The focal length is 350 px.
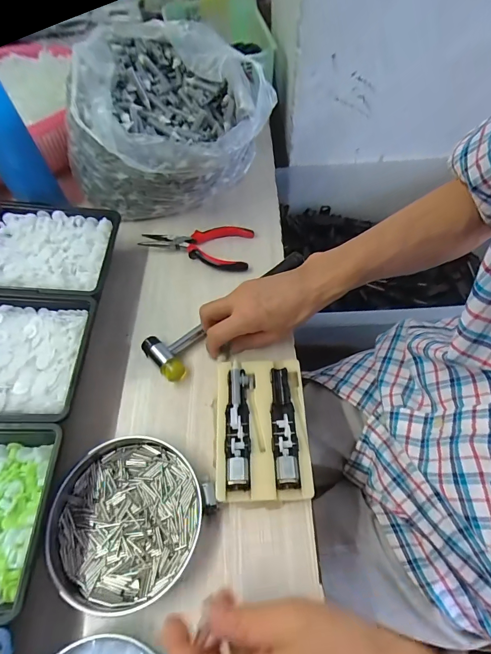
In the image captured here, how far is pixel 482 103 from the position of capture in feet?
1.968

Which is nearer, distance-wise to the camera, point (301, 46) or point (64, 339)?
point (64, 339)

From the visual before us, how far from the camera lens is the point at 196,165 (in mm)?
415

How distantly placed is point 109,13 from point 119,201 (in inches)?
34.37

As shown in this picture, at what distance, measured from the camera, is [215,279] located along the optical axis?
0.481m

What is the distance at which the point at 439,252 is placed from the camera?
37.6 centimetres

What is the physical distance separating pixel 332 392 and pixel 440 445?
141 mm

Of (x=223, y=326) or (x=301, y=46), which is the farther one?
(x=301, y=46)

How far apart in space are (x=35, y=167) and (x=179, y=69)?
0.796 ft

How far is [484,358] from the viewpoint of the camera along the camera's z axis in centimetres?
31.6

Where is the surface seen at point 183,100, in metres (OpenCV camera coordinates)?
(-0.083, -0.305, 0.472)

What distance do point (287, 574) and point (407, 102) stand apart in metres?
0.720

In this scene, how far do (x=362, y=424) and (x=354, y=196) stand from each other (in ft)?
1.690

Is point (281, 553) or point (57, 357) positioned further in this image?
point (57, 357)

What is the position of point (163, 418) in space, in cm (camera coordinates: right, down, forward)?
(-8.9, 9.9, 38.0)

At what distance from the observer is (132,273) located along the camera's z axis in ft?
1.639

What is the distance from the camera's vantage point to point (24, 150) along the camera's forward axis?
463 mm

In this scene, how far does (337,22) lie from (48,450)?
2.192 feet

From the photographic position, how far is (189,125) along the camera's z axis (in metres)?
0.467

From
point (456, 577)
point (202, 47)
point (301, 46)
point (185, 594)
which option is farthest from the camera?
point (301, 46)

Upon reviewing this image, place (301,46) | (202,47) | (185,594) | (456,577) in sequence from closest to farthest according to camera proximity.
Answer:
(185,594) → (456,577) → (202,47) → (301,46)

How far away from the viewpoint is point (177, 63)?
48.5 cm

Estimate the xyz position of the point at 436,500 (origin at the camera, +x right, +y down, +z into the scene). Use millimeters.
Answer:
(196, 178, 359)
